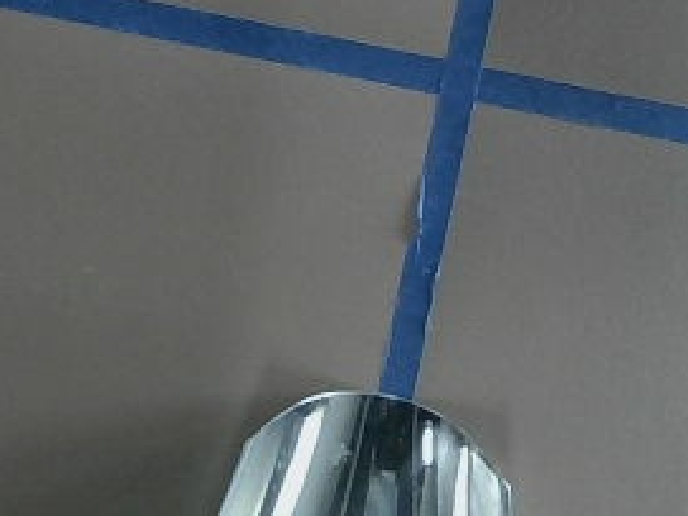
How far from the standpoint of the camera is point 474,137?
32.3 centimetres

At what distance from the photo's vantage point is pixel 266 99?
1.059 ft

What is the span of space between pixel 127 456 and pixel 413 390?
8.1 cm

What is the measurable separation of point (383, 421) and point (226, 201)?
74mm

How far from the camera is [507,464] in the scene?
0.328 metres

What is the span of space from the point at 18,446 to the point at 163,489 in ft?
0.135

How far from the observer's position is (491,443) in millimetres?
327

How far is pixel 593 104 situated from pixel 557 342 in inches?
2.64

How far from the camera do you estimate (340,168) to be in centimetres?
32.4

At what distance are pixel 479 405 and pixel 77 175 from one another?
0.128 metres

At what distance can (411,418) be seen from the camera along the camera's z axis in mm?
319

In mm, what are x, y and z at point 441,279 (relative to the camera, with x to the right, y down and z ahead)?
(27, 6, 325)

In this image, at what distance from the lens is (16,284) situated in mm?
326

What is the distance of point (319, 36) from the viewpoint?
0.322 metres

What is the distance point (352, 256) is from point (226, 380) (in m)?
0.049

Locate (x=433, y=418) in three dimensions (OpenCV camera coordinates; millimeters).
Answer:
(24, 43, 319)

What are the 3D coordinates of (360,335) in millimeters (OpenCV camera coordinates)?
(5, 21, 326)

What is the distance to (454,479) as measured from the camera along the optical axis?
317 millimetres
